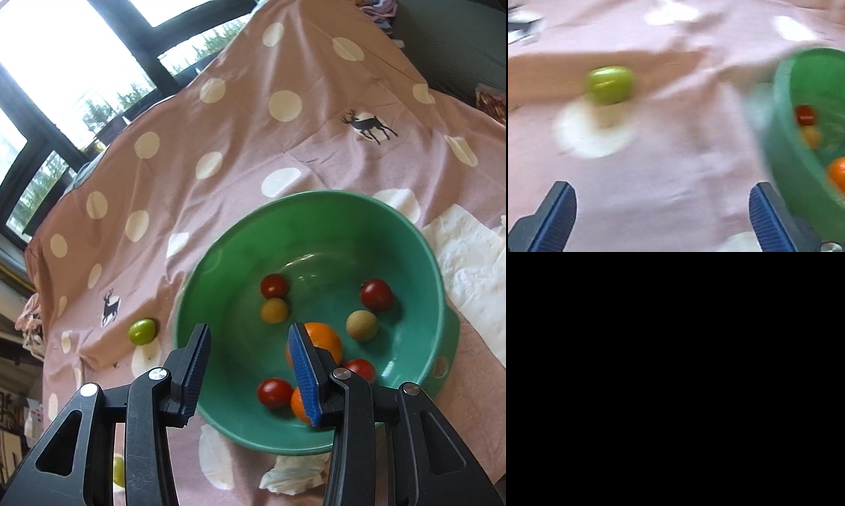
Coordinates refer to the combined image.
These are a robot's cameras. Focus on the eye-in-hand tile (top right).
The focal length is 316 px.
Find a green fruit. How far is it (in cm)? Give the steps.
Position in the image: (610, 86)
Edge pixels: (586, 85), (634, 85)
Apparent size = 634 − 586 = 48 px
Real size ≈ 4.3 cm
Depth = focal length × real size / apparent size = 316 × 4.3 / 48 = 28.3 cm
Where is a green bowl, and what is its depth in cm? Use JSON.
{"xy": [789, 142], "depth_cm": 20.5}
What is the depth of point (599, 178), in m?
0.240
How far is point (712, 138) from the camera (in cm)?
26.5
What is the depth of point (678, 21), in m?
0.338
